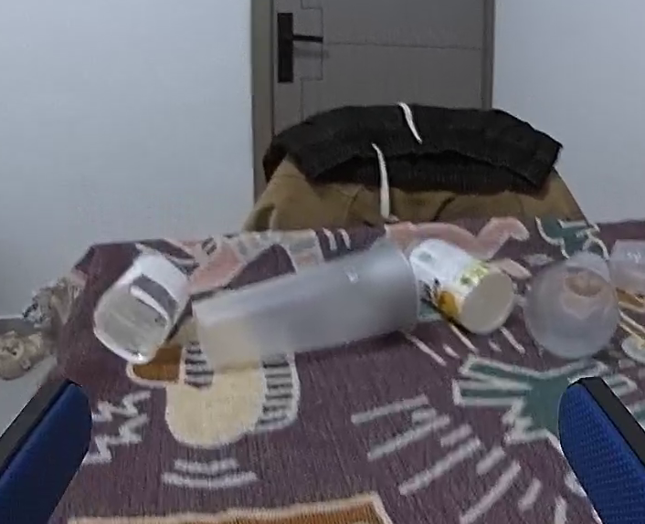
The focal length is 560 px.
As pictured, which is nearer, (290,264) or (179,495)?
(179,495)

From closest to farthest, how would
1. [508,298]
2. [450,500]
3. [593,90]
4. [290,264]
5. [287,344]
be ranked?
1. [450,500]
2. [287,344]
3. [508,298]
4. [290,264]
5. [593,90]

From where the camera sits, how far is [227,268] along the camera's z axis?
0.640 m

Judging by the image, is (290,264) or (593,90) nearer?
(290,264)

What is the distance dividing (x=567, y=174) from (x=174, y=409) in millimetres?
1508

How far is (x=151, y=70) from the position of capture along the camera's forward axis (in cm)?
171.1

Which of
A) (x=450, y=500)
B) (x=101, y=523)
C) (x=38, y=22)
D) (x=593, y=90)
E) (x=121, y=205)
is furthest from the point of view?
(x=121, y=205)

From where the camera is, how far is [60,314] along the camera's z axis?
1.961 ft

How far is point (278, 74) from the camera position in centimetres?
180.2

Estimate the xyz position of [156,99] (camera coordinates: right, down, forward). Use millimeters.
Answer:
(-550, -530, 1750)

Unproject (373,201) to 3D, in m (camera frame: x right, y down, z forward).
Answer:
(0.082, -0.098, 0.904)

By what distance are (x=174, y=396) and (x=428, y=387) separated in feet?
0.658

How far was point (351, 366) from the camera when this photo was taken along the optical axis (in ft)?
1.543

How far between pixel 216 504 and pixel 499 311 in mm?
326

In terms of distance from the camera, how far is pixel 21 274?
1.834 meters

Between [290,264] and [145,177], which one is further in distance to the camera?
[145,177]

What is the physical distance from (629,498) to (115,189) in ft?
6.295

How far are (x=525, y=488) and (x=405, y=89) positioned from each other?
69.92 inches

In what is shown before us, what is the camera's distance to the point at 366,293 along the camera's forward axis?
47.9cm

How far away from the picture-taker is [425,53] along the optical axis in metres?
1.891

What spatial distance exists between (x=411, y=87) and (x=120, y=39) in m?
1.025

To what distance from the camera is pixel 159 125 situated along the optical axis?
178.2 cm

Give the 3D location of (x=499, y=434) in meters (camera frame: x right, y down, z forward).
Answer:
(0.126, 0.125, 0.377)
